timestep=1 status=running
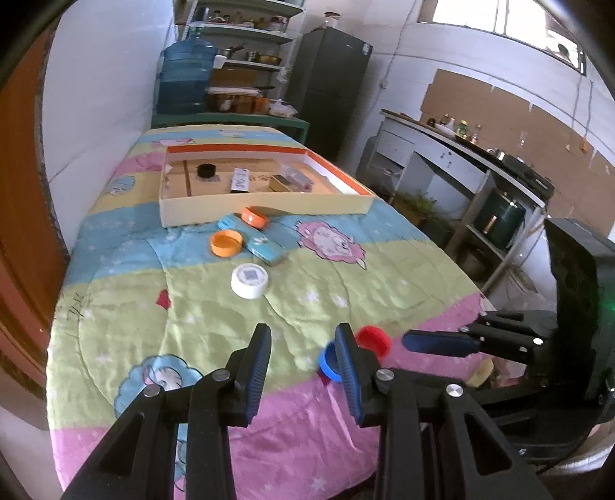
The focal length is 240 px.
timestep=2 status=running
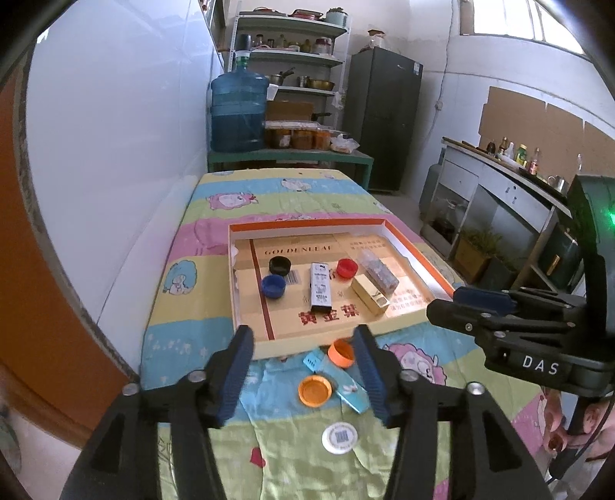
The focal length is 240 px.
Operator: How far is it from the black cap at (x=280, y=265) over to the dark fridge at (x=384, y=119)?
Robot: About 212.7 cm
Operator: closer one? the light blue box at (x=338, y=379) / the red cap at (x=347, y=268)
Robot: The light blue box
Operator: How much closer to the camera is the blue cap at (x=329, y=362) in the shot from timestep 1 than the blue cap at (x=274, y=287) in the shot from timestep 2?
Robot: 15.1 cm
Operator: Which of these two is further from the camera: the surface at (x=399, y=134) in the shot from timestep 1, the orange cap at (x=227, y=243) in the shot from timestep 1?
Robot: The surface at (x=399, y=134) in the shot from timestep 1
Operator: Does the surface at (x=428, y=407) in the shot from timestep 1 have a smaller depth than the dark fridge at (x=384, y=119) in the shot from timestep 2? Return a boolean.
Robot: True
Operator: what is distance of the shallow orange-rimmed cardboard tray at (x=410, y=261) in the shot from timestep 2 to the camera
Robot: About 38.5 cm
